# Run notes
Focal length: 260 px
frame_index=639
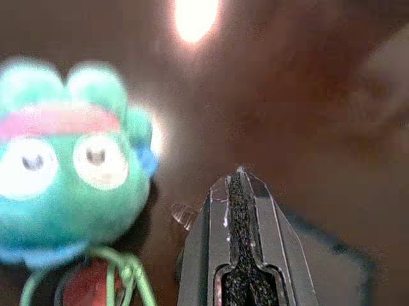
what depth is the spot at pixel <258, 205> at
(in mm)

Looks like 82 millimetres.

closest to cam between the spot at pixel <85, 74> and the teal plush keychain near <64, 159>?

The nearer one is the teal plush keychain near <64, 159>.

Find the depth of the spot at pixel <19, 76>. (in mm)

Close to 122 millimetres.

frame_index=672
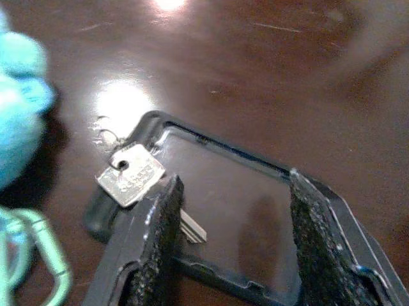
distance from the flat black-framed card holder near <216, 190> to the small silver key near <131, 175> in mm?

About 39 millimetres apart.

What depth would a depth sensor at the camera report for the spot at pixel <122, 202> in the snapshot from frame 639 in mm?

Estimated at 114 millimetres.

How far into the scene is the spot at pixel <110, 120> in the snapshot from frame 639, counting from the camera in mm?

About 124 millimetres.

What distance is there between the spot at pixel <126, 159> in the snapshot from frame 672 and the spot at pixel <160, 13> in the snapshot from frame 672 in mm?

It's about 108 millimetres.

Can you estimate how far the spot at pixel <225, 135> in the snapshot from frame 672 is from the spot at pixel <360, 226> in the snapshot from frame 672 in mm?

Around 77 millimetres.

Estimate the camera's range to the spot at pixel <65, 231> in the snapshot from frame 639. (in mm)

Its depth is about 102 millimetres.

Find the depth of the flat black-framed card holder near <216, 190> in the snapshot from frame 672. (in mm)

Roughly 120 millimetres from the viewpoint.

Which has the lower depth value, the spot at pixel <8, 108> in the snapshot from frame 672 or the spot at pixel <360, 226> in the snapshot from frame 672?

The spot at pixel <360, 226> in the snapshot from frame 672 is nearer.

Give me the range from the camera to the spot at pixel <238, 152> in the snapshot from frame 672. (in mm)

131 millimetres, roughly.

